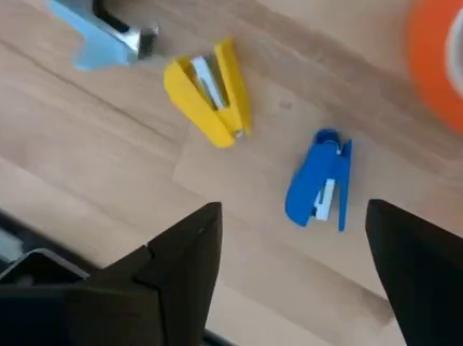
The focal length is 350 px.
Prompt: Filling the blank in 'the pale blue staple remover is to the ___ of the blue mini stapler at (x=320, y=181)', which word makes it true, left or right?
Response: left

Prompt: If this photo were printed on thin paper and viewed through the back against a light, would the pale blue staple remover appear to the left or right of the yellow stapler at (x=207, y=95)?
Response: right

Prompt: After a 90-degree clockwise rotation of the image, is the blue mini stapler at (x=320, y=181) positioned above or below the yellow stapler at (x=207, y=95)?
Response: below

